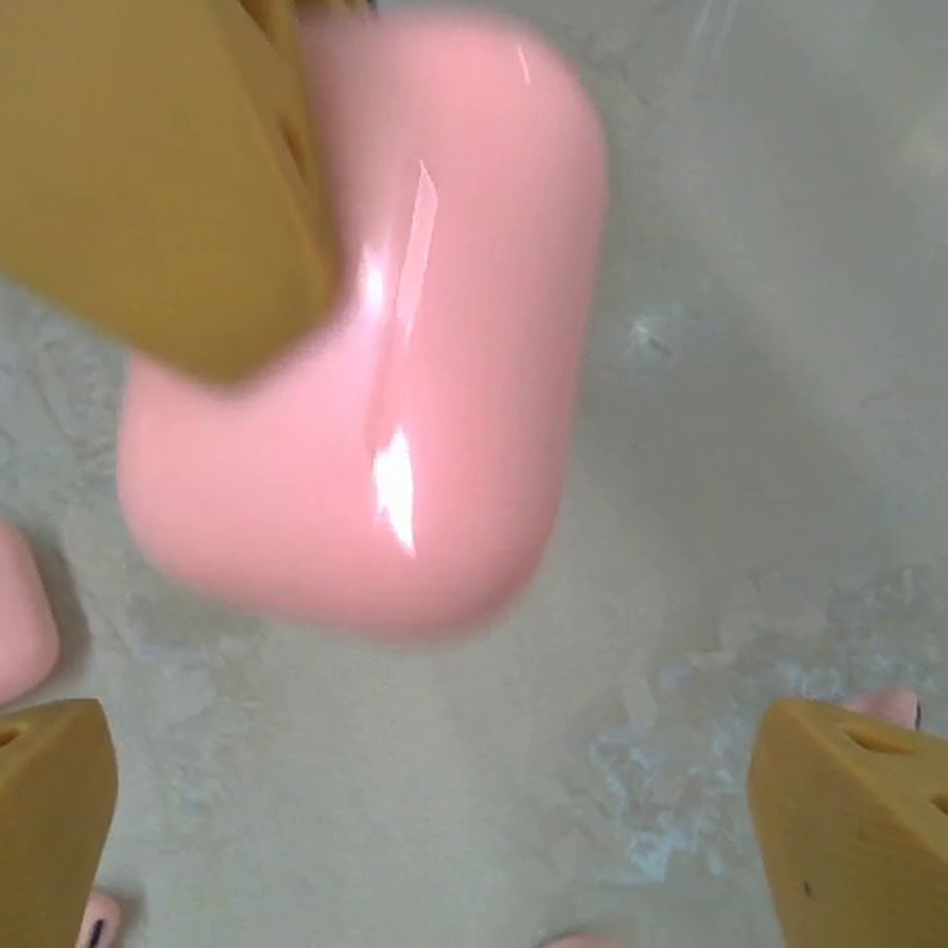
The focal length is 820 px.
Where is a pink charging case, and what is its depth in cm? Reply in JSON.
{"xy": [370, 490], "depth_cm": 7.0}
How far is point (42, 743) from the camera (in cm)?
8.0
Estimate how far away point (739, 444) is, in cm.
30.3
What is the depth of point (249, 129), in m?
0.061
